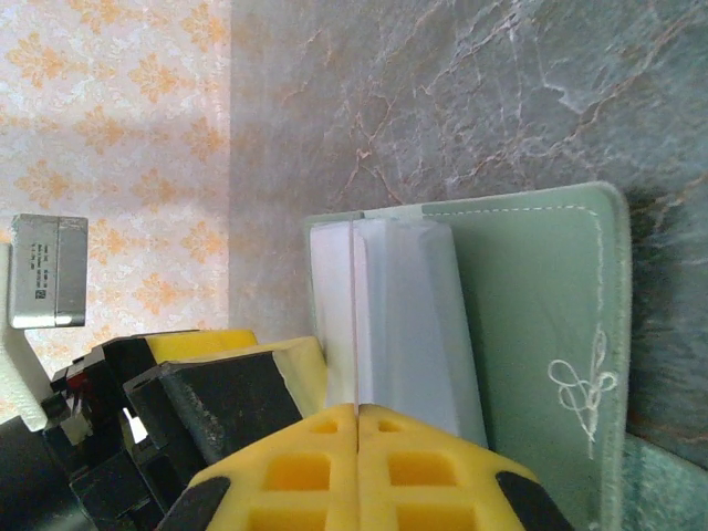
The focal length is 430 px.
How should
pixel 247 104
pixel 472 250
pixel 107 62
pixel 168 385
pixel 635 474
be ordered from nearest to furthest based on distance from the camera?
pixel 635 474 < pixel 472 250 < pixel 168 385 < pixel 247 104 < pixel 107 62

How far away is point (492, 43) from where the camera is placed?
0.101m

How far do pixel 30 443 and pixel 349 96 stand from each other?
0.589ft

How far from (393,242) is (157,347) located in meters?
0.190

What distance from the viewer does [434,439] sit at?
0.241 ft

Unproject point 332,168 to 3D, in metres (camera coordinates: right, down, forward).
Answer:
(-0.012, -0.044, 0.205)

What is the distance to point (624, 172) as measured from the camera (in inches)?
2.84

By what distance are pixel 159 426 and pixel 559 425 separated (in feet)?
0.382

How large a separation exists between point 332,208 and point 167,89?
471 mm

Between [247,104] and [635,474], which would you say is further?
[247,104]

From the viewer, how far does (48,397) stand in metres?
0.161

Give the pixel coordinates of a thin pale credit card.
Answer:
(337, 299)

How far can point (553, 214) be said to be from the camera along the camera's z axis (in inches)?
3.28

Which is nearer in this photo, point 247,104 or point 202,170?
point 247,104

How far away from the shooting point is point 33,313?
0.154m

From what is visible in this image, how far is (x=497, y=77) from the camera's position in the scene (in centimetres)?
10.0

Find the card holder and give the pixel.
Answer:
(531, 299)

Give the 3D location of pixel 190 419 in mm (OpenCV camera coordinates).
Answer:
(-54, 51, 138)

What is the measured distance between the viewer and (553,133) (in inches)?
3.36
